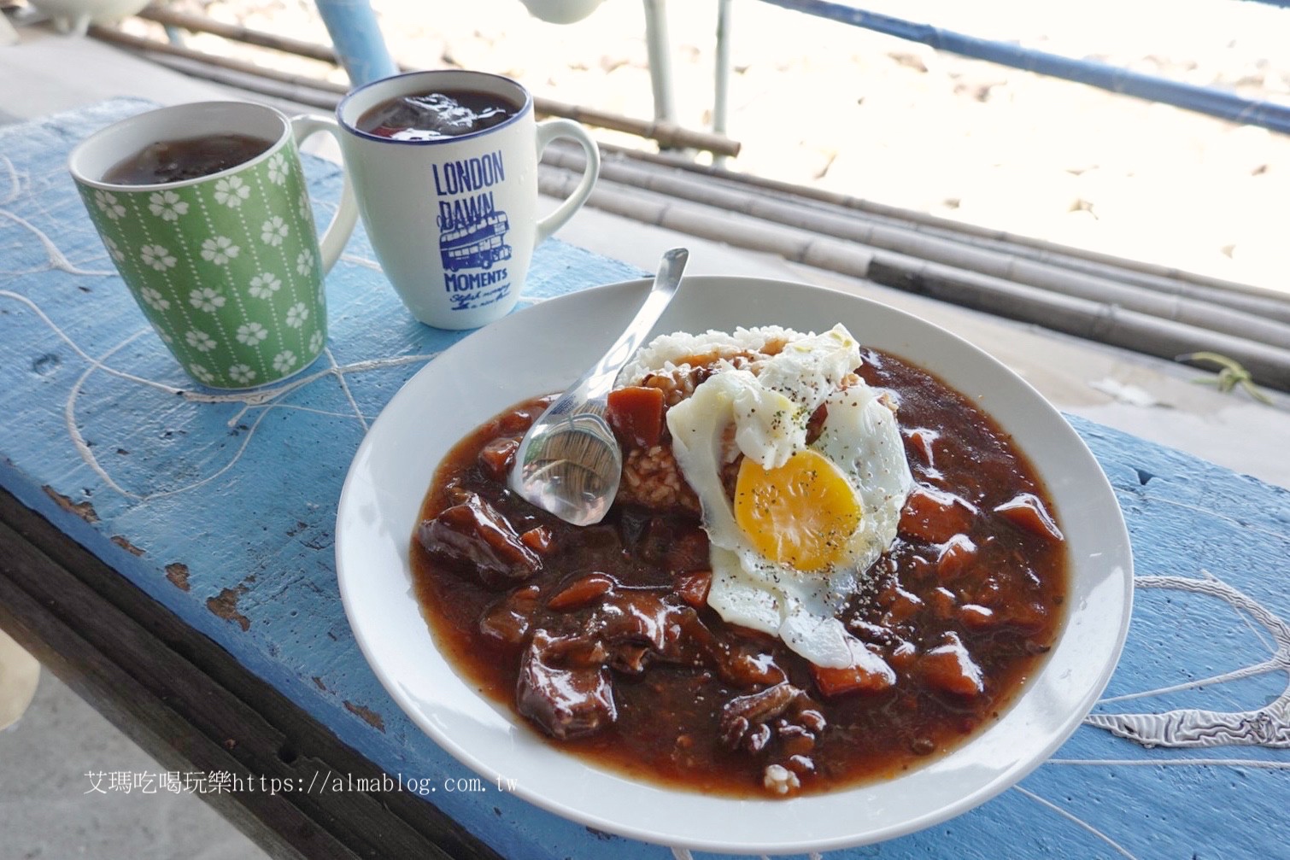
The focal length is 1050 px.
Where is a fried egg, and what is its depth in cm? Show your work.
Pixel: (794, 488)
Endpoints: (783, 330), (801, 655)
Span in the image = sqrt((801 - 783)**2 + (655 - 330)**2) = 325 px
Physical span ~ 10.4 cm
Distance from the camera = focal length * physical span / span in the image = 1050 * 10.4 / 325 = 33.6 cm
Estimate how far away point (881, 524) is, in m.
0.339
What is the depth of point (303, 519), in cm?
36.8
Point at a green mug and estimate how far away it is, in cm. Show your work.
Pixel: (218, 242)
Endpoints: (146, 113), (296, 371)
Span in the image = sqrt((296 - 146)**2 + (371 - 113)**2) = 298 px
Physical span ~ 10.9 cm
Distance from the camera = focal length * physical span / span in the image = 1050 * 10.9 / 298 = 38.4 cm
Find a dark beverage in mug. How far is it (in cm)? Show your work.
Pixel: (184, 159)
Endpoints: (103, 176), (272, 142)
Span in the image = sqrt((272 - 103)**2 + (176 - 142)**2) = 172 px
Physical span ~ 6.3 cm
Distance from the camera = focal length * physical span / span in the image = 1050 * 6.3 / 172 = 38.5 cm
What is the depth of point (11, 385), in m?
0.428
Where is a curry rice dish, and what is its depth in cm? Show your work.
Pixel: (753, 569)
Endpoints: (417, 589), (1062, 548)
Span in the image = sqrt((1062 - 417)**2 + (589 - 548)**2) = 646 px
Physical span ~ 20.1 cm
Distance from the camera = focal length * physical span / span in the image = 1050 * 20.1 / 646 = 32.7 cm
